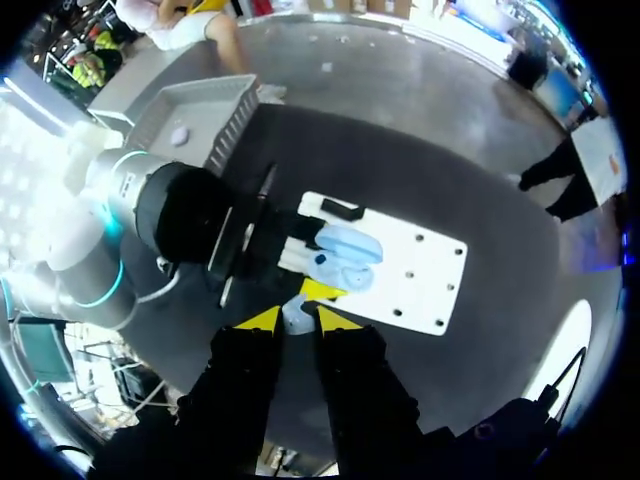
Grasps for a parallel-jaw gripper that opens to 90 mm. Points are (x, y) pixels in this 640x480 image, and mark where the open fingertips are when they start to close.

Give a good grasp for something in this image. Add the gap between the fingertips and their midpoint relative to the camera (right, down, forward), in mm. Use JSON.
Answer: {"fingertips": [[337, 225], [345, 202]], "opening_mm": 40, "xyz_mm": [52, -30, 321]}

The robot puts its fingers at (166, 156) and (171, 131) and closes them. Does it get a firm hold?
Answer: No

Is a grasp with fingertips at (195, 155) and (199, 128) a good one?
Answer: No

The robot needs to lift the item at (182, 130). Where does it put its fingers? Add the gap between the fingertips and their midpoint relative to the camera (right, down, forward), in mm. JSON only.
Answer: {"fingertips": [[171, 149], [191, 127]], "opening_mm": 73, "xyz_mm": [-308, -233, 413]}

